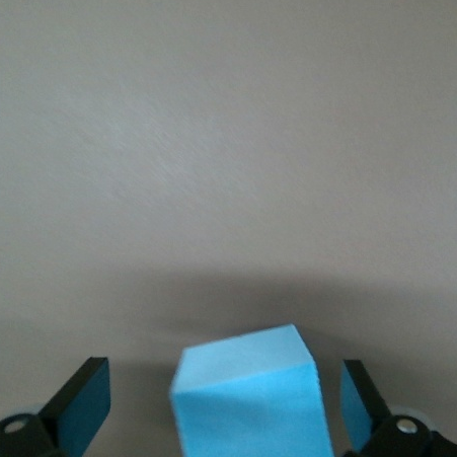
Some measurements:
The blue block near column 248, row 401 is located 2.1 centimetres from the end effector's fingertips.
